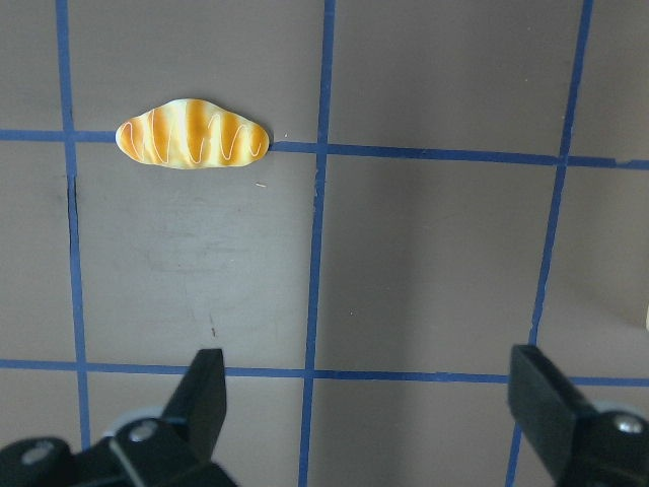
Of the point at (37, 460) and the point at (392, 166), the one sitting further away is the point at (392, 166).
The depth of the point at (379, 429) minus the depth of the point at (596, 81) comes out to eight centimetres.
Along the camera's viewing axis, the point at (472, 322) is fifty-one centimetres out.
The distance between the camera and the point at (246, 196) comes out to forty-seven centimetres.
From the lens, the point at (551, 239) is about forty-nine centimetres away.
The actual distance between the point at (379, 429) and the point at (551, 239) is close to twenty-eight centimetres.
